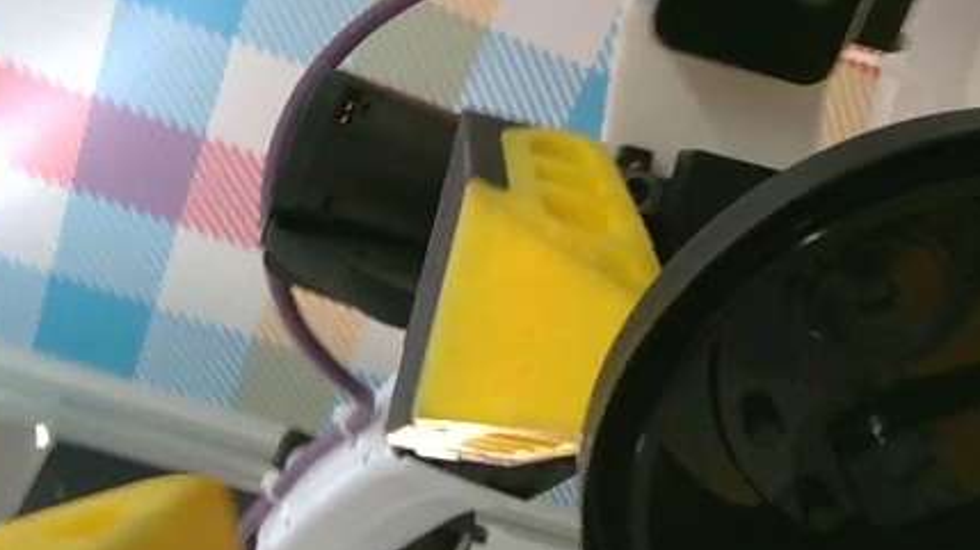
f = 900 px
forward fingertip travel left to the black lid at [969, 302]: 24 mm
TCP lateral offset to the black lid at [969, 302]: 42 mm right
Image up/down needed from the tool axis for the black lid at [969, 302]: up
